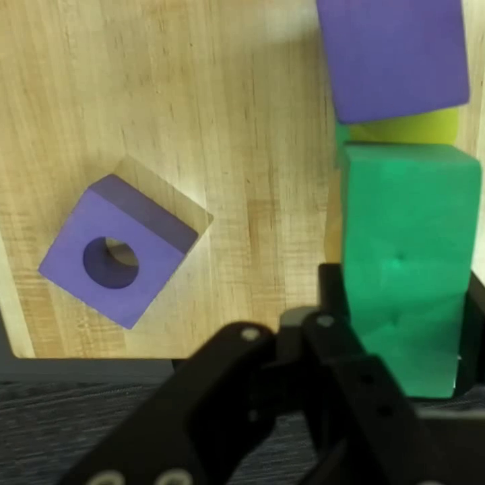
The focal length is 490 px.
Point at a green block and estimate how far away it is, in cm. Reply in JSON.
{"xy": [409, 182], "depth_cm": 14.1}
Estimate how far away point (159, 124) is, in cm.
33.3
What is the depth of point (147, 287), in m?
0.34
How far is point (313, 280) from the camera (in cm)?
36.9
